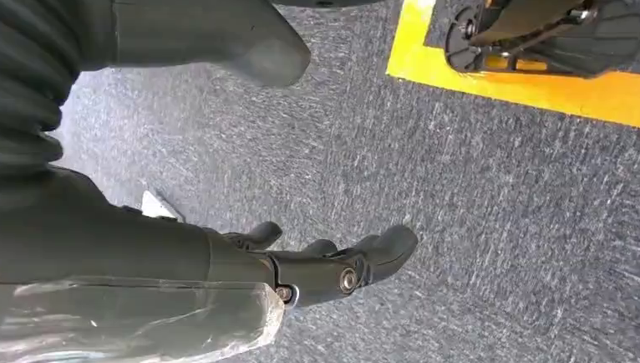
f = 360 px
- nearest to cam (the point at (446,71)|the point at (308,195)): point at (446,71)
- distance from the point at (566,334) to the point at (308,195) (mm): 423
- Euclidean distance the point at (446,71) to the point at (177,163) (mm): 746
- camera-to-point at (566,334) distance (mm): 420
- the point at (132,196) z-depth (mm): 1178
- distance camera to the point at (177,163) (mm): 973
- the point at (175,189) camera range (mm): 991
